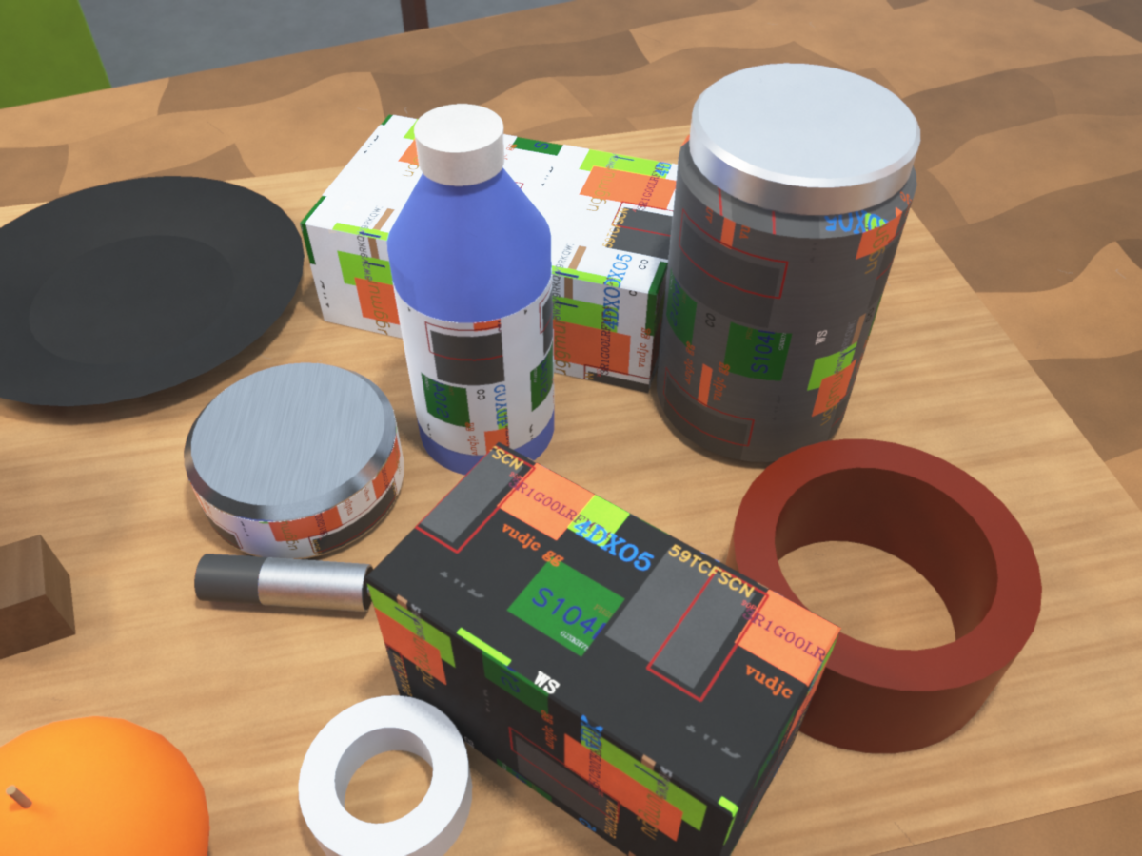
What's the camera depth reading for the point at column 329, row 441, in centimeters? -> Around 38.6 centimeters
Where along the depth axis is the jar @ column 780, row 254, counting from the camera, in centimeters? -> Around 33.5 centimeters
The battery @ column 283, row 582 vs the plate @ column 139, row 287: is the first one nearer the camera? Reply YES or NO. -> YES
